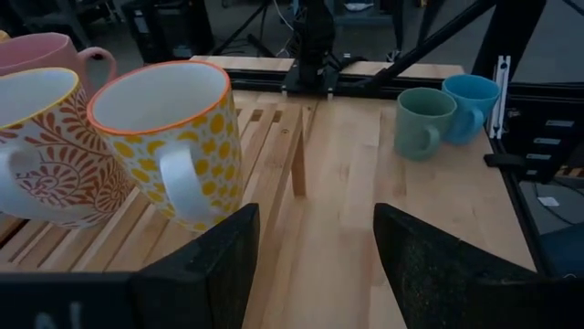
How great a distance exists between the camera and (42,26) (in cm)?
277.1

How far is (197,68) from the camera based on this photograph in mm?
201

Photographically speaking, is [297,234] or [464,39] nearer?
[297,234]

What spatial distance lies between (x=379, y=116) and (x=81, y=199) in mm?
535

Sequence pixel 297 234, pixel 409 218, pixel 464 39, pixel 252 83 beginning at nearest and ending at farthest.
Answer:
pixel 409 218, pixel 297 234, pixel 252 83, pixel 464 39

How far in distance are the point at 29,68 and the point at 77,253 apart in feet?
0.547

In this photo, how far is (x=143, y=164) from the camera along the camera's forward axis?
6.60 inches

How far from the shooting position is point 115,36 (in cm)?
325.0

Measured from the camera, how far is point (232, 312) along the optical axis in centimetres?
7.6

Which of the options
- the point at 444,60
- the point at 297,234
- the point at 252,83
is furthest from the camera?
the point at 444,60

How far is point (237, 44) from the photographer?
2962 millimetres

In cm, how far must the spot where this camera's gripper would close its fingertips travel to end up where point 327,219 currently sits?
33.2

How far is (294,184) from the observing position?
0.442 m

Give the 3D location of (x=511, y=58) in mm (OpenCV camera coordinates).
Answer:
(414, -207, 557)

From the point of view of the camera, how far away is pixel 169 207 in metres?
0.205

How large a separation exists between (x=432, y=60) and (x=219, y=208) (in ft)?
8.812

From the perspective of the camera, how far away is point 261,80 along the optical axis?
73.9 centimetres

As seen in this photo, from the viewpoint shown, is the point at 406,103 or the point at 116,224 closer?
the point at 116,224

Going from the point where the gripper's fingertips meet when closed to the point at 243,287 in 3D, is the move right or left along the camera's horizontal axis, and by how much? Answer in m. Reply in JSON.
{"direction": "left", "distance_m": 0.025}

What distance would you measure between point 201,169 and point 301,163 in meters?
0.237

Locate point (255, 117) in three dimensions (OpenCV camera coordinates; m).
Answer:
(-0.044, -0.057, 0.343)

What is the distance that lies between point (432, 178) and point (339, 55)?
445 millimetres

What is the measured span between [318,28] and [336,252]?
1.433 ft

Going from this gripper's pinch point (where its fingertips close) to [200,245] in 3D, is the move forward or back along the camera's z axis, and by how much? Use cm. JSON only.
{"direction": "back", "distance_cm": 3.7}

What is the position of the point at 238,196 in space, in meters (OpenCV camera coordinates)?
(-0.044, 0.023, 0.234)

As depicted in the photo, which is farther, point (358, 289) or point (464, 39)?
point (464, 39)

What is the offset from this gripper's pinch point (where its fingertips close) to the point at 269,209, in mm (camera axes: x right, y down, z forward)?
(-30, 16, 133)
